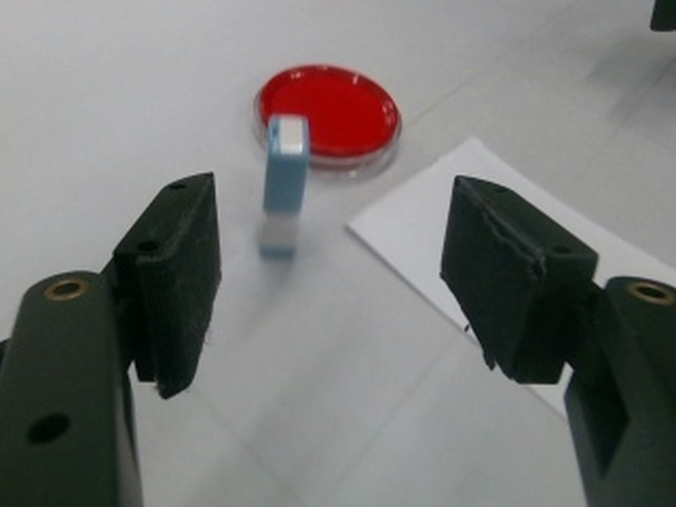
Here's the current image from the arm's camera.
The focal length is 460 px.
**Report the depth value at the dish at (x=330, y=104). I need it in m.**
0.248 m

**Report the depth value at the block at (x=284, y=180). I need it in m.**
0.166 m

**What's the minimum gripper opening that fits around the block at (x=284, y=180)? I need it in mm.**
14 mm

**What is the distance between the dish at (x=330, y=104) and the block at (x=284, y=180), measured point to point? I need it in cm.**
10.0 cm

